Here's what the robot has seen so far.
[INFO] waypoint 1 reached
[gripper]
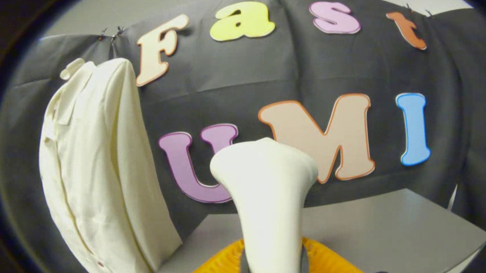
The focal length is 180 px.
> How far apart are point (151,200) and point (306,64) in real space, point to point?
roughly 0.556 m
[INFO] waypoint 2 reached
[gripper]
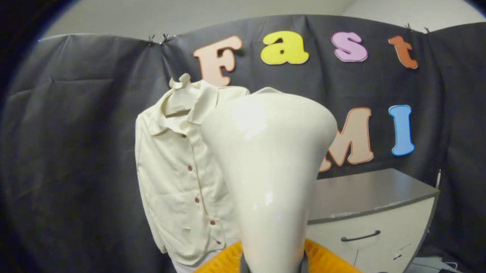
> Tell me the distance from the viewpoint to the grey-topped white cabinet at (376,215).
roughly 0.335 m
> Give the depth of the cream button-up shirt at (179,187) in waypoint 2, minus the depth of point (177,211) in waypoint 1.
-0.154 m
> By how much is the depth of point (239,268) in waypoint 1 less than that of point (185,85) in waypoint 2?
0.452 m
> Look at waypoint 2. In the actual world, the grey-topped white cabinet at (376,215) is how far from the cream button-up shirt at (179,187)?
roughly 0.548 m
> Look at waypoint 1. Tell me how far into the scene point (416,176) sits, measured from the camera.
roughly 0.417 m
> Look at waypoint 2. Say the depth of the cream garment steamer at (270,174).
roughly 0.092 m
